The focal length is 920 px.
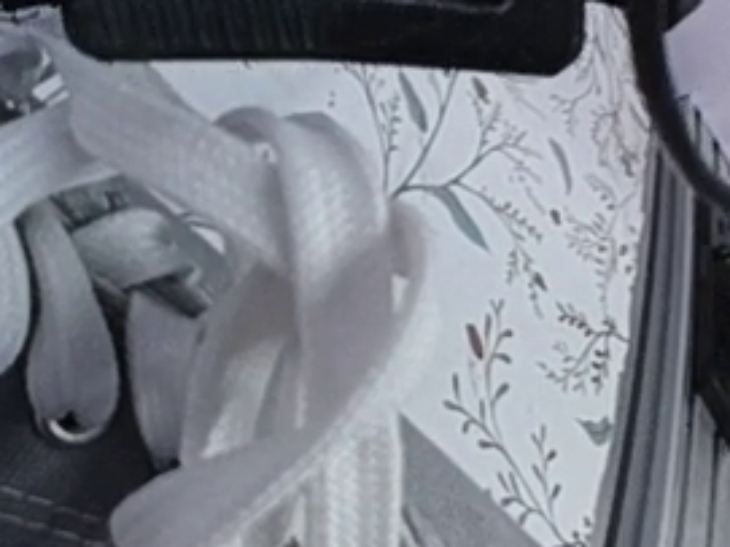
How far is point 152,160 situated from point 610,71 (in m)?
0.459

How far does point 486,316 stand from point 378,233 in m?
0.201

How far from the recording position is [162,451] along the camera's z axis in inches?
4.04

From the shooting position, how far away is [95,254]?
0.097 metres

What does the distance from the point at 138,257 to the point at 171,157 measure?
0.059ft

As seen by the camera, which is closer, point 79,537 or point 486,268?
point 79,537

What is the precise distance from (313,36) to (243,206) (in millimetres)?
36

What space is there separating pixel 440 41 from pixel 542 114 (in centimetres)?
27.7

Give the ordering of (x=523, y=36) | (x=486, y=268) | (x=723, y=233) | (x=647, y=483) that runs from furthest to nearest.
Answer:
(x=723, y=233), (x=647, y=483), (x=486, y=268), (x=523, y=36)

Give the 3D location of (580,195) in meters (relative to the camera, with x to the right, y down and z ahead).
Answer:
(0.093, -0.032, 0.387)

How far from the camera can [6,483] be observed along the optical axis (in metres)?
0.093

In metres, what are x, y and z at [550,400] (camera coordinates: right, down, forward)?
(0.061, 0.041, 0.295)

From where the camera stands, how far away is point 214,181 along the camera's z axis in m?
0.084

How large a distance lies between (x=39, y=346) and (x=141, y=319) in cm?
1.2

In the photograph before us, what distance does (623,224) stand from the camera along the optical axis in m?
0.417

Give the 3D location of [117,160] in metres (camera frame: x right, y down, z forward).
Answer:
(-0.024, -0.011, 0.087)

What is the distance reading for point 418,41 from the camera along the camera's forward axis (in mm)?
120

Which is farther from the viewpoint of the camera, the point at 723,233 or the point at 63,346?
the point at 723,233

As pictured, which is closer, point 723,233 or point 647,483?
point 647,483

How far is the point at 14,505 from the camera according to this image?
94mm

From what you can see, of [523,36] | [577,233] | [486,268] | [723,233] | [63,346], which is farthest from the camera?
[723,233]

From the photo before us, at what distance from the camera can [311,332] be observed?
0.273 feet

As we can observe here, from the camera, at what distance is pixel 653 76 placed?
0.477 ft
